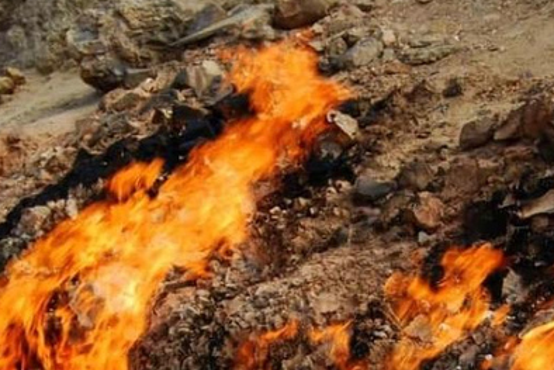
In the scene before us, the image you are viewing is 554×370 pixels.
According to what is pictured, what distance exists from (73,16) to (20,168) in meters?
3.66

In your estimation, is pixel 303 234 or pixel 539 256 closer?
pixel 539 256

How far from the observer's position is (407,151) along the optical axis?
939 centimetres

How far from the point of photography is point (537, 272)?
292 inches

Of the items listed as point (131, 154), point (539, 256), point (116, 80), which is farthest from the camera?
point (116, 80)

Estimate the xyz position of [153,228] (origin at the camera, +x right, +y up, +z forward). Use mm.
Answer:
(-983, -351, 9824)

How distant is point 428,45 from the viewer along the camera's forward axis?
10883 mm

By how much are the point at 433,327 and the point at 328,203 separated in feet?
6.46

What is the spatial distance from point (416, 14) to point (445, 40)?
0.70 m

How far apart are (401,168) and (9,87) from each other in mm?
7029

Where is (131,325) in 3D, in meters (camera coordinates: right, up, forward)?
(-1.08, -1.04, 9.08)

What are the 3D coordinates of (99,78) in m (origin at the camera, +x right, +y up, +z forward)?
(-1.88, 1.13, 13.09)

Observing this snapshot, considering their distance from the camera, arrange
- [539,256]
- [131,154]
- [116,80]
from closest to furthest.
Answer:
1. [539,256]
2. [131,154]
3. [116,80]

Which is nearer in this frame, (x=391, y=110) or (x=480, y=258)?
(x=480, y=258)

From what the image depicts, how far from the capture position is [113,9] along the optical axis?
13.4 metres

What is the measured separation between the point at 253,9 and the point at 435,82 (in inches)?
129

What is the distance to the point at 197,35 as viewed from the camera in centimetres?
1280

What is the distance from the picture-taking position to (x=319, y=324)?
7.91 meters

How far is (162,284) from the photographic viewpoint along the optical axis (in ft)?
30.4

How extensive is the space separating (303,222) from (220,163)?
50.6 inches

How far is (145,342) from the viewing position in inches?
349

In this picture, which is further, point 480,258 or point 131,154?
point 131,154

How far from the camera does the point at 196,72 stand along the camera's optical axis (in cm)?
1160
